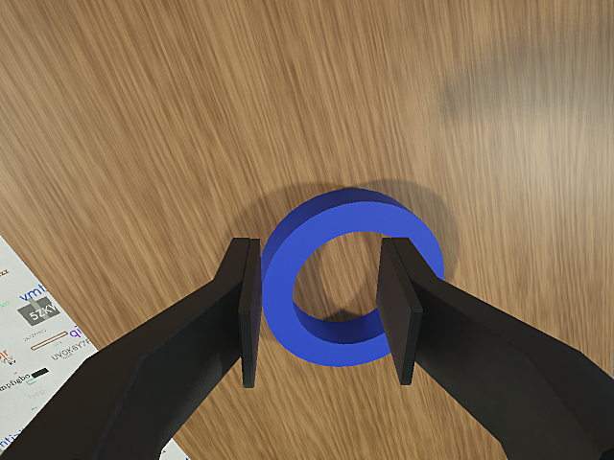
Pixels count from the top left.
The actual distance between the surface at (342, 360) and the surface at (352, 436) is close to 10 cm.
The surface at (342, 360) sits 27 cm from the camera.
The straight-line distance between the surface at (356, 336) and the surface at (444, 411) is 13 cm.
The distance between the lens and the surface at (356, 336) is 27 cm.
Depth comparison of the surface at (565, 24) and the surface at (352, 436): the farther is the surface at (352, 436).
In this image, the depth of the surface at (14, 246) is roughly 23 cm.
From where the picture was taken, the surface at (368, 45) is about 22 cm away.
The camera is separated from the surface at (444, 411) by 34 cm.
